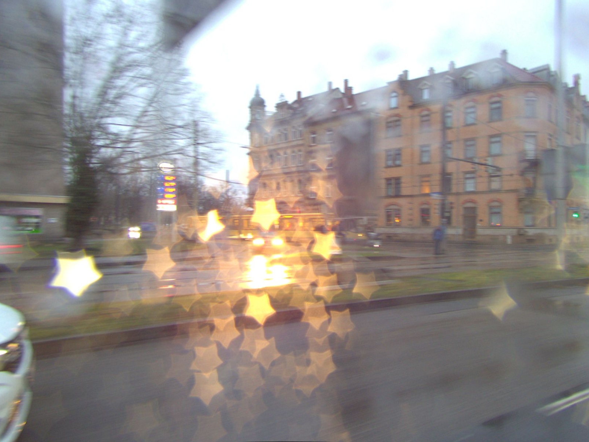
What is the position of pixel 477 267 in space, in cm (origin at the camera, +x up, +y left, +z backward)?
(-125, -512, -1021)

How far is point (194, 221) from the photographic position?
33.2m

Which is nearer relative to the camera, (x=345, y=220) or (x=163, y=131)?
(x=163, y=131)

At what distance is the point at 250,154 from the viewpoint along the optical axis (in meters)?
57.7

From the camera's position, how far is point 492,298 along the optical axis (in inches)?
290

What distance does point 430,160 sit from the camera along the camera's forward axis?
41.1m

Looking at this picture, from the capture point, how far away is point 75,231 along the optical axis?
774 inches

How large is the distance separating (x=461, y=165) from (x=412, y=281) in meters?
35.3

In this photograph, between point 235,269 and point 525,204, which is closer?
point 235,269

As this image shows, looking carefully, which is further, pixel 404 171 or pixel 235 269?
pixel 404 171

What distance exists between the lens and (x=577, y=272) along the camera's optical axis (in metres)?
10.1

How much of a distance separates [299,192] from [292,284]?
4572 centimetres

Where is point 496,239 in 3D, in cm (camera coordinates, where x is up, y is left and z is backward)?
(-183, -2031, -3675)

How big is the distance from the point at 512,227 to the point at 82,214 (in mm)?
36895

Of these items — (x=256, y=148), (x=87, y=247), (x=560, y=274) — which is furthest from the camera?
(x=256, y=148)

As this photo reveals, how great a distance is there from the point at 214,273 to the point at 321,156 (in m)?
41.1

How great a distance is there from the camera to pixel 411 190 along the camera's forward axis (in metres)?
42.3

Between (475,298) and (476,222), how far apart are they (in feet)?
114

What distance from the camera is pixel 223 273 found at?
1121 centimetres

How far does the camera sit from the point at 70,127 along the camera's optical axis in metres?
20.3

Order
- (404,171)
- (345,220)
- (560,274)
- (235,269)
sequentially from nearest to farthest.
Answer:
(345,220) < (560,274) < (235,269) < (404,171)

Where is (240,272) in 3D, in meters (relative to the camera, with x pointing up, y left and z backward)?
(-1.58, 1.72, -11.48)

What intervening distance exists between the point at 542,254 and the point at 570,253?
28.3 inches
